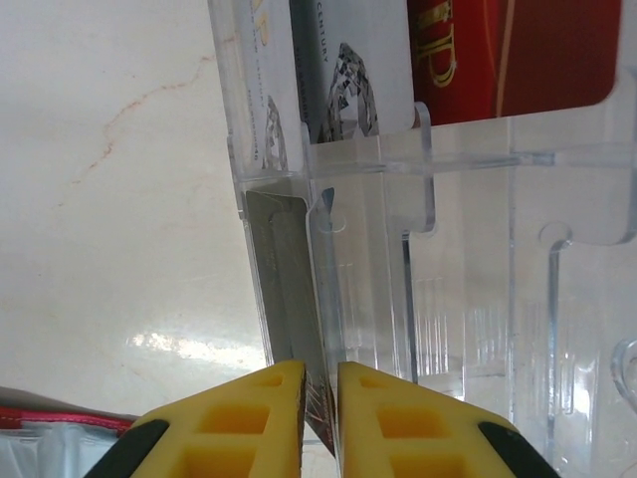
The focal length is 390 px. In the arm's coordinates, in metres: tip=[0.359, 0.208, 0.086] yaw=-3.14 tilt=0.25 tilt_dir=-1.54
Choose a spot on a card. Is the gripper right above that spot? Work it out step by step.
Card: at (350, 64)
Going straight down, the gripper lands at: (322, 282)
Gap right in the picture ~ 0.006 m
Gap up in the picture ~ 0.073 m
Picture right, in the arm's axes = (cos(yaw), sin(yaw)) = (cos(-3.14), sin(-3.14)) = (-1.000, -0.002)
Picture up, in the arm's axes = (-sin(yaw), cos(yaw)) = (0.002, -1.000)
Move = gap right * picture right + gap up * picture up = 0.006 * (-1.000, -0.002) + 0.073 * (0.002, -1.000) = (-0.006, -0.073) m
New position = tip + move = (0.359, 0.208) + (-0.006, -0.073) = (0.353, 0.135) m
Distance to move = sqrt((-0.006)**2 + (-0.073)**2) = 0.073 m
Lined up (within 0.02 m)? 0.073 >= 0.02, so no
